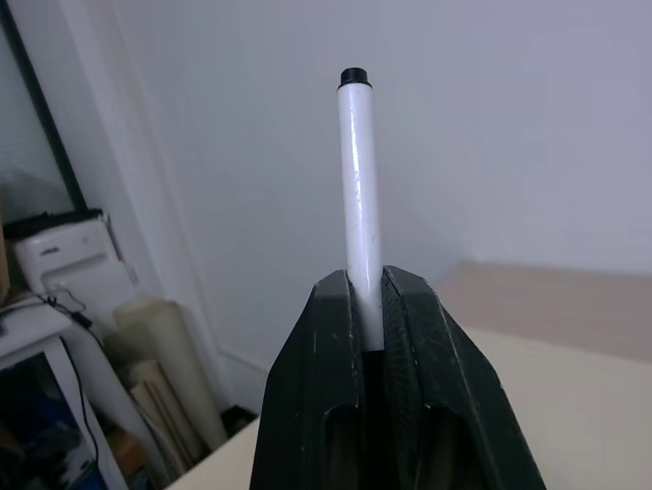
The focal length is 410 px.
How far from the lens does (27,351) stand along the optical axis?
2.731 feet

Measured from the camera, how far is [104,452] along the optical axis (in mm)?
930

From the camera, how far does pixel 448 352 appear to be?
65mm

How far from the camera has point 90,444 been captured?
0.918 meters

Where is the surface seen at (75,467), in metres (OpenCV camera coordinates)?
(-0.600, 0.535, 0.972)

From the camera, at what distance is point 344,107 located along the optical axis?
0.101 metres

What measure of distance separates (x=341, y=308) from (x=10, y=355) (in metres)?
0.995

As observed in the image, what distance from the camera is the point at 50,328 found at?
85.9cm

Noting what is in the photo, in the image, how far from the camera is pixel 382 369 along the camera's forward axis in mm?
80

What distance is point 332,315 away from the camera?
7.4cm

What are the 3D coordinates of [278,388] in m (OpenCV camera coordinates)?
(-0.008, 0.023, 0.065)

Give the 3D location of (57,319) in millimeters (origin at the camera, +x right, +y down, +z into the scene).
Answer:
(-588, 165, 892)

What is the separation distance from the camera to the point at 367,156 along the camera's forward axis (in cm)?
9.9
